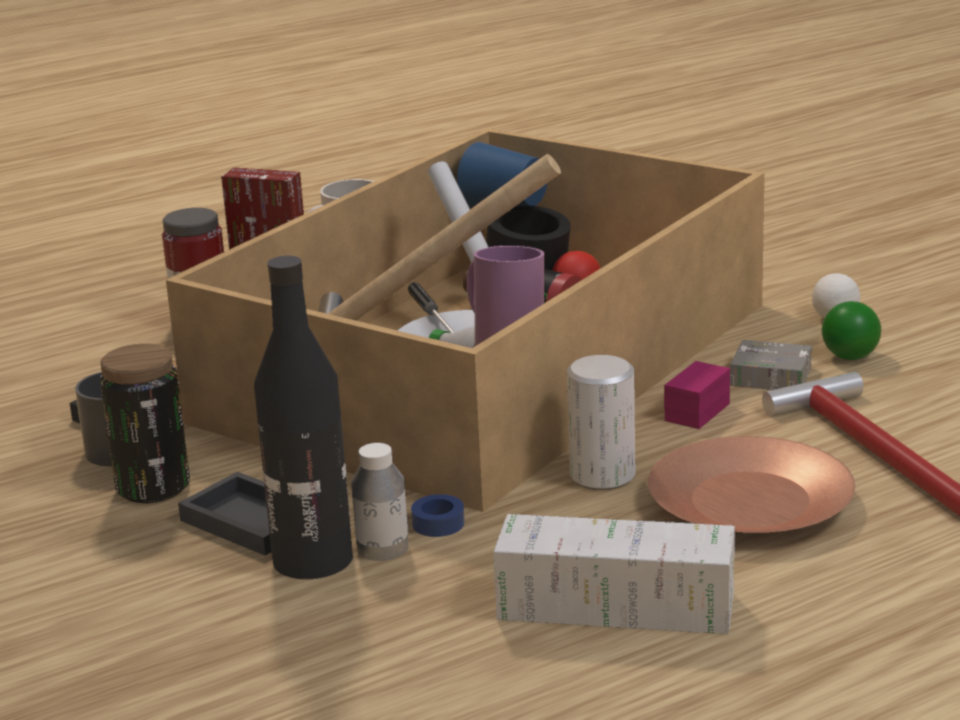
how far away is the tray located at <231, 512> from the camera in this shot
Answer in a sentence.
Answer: That's 6.0 ft.
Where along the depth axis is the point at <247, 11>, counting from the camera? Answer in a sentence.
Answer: The depth is 12.5 ft.
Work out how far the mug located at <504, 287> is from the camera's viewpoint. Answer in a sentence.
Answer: The camera is 6.2 ft from the mug located at <504, 287>.
